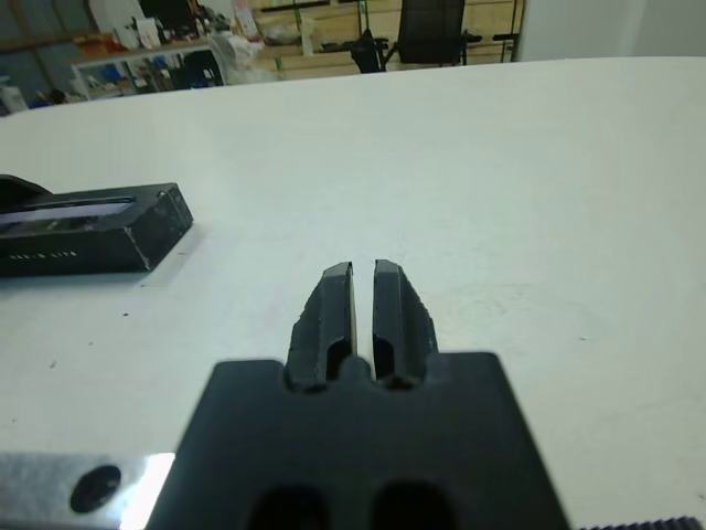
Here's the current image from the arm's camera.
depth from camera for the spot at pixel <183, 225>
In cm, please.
19.9 centimetres
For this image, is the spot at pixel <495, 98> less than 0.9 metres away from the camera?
Yes
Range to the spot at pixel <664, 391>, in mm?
99 millimetres
